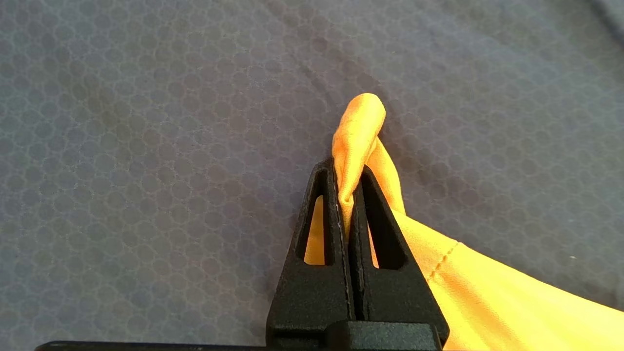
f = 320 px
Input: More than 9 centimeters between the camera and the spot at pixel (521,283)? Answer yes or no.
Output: Yes.
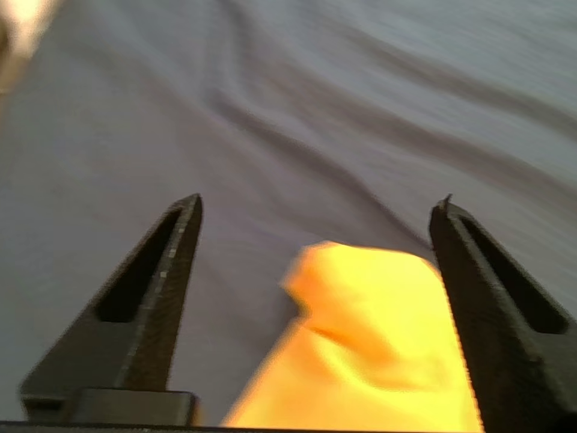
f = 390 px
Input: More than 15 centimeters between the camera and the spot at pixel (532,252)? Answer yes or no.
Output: Yes.
